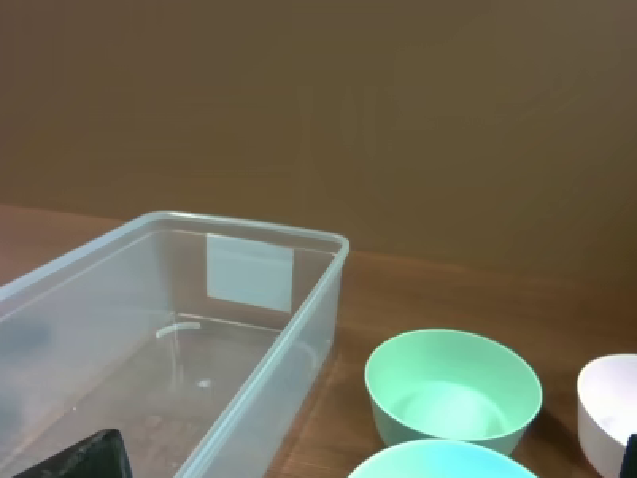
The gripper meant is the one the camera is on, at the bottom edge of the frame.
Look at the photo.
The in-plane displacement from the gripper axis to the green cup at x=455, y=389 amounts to 1.9 inches right and 7.1 inches down.
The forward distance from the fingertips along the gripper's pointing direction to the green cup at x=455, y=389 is 9.9 inches.
